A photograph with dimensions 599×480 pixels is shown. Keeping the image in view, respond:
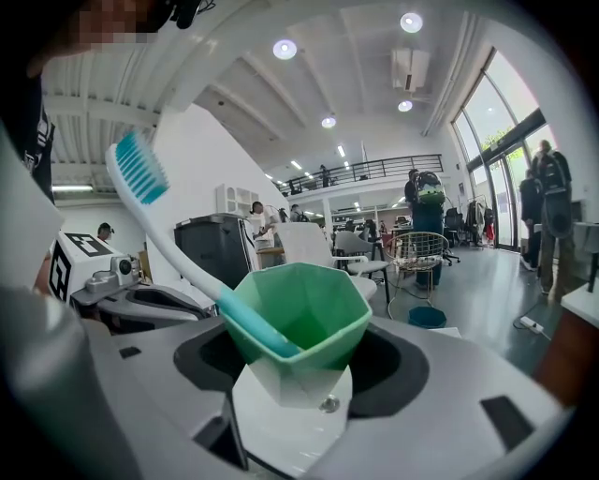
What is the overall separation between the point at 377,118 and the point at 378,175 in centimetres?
241.2

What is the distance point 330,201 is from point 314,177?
128.3 centimetres

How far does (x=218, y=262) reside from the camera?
105.6 cm

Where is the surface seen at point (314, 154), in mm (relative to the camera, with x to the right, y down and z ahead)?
(668, -3940, 5753)

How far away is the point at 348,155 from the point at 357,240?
5926 millimetres

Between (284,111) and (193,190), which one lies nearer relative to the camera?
(193,190)

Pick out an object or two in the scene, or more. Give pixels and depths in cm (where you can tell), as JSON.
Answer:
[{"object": "teal-and-white toothbrush", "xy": [167, 246]}, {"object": "cup", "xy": [299, 323], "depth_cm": 11.7}]

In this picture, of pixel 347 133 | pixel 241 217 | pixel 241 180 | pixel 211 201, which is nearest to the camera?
pixel 241 217

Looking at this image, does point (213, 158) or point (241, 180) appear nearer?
point (213, 158)

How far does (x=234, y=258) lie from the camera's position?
118.7cm

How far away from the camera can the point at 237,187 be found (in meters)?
2.543

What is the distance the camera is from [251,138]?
16.587 ft

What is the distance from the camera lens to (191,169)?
1797mm

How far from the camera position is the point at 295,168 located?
6.062 m

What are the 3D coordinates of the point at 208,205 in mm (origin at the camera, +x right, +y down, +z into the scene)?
(-1569, -619, 2139)

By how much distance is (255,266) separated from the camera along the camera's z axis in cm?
143.7

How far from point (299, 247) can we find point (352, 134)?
650.5 cm

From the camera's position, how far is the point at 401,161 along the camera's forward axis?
4431 mm
